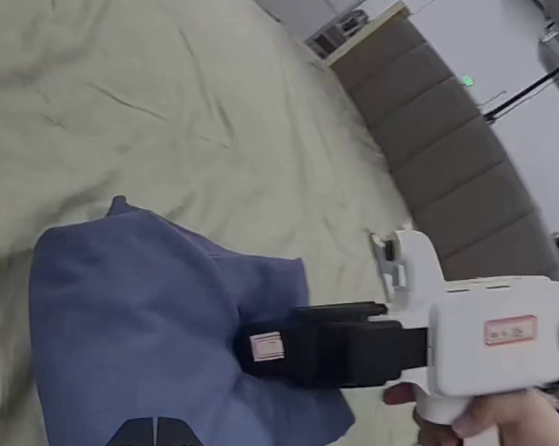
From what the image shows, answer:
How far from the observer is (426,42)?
4.247 feet

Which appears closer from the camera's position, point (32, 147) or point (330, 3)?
point (32, 147)

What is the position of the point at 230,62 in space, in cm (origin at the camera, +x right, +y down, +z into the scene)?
(-6.4, -24.8, 60.0)

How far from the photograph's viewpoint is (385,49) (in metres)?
1.376

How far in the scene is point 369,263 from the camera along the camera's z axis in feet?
2.175

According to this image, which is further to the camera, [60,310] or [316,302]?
[316,302]

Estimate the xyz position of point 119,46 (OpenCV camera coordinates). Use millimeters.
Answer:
(-148, -179, 360)

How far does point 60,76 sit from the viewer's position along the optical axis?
0.867 feet

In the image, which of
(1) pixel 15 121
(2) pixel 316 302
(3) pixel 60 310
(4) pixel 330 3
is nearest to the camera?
(3) pixel 60 310

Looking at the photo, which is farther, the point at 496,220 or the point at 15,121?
the point at 496,220

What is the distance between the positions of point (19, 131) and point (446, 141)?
1.223 m

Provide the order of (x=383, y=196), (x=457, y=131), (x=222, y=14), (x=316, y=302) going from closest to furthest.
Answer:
(x=316, y=302)
(x=222, y=14)
(x=383, y=196)
(x=457, y=131)

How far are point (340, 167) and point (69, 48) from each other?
58.5 centimetres

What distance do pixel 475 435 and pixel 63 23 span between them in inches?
17.47

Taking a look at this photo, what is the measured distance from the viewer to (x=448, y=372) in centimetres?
20.9

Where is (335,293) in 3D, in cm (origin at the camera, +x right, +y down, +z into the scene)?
(6.8, 8.2, 48.3)

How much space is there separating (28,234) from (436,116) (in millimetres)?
1278

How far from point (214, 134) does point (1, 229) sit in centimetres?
27.9

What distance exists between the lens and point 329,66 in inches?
58.50

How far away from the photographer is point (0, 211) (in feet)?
0.568

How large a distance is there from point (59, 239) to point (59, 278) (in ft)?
0.069

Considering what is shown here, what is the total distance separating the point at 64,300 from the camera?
0.163m

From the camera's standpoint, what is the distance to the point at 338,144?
0.880m
